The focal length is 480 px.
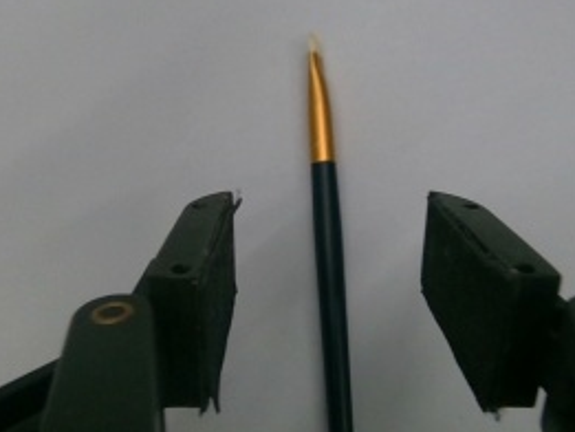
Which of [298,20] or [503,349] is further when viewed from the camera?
[298,20]

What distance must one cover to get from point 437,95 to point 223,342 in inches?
4.06

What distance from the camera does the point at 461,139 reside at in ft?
0.48

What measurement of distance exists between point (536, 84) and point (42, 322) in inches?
6.50

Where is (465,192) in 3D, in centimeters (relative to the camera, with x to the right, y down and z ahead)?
(5.3, -0.7, 14.3)

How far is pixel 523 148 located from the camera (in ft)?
0.48

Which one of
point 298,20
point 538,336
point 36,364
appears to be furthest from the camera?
point 298,20

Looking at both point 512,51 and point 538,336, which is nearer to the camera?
point 538,336

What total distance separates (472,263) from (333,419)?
0.07 m

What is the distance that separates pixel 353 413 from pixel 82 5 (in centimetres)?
15.3

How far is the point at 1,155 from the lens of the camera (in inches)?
5.75

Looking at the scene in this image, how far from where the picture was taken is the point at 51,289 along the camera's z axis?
0.452ft

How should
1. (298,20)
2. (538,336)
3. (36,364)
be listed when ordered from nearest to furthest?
(538,336), (36,364), (298,20)

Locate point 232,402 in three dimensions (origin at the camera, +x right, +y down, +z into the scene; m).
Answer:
(-0.015, 0.051, 0.131)

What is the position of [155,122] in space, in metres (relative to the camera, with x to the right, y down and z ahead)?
(-0.041, -0.029, 0.148)

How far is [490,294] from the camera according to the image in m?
0.08

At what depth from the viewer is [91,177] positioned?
0.474 ft

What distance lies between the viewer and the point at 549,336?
0.241 ft

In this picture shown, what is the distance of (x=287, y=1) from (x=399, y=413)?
131mm

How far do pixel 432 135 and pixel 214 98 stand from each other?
0.07 metres

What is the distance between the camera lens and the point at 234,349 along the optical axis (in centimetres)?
13.4

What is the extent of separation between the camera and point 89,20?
0.15 m

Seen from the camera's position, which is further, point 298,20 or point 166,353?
point 298,20
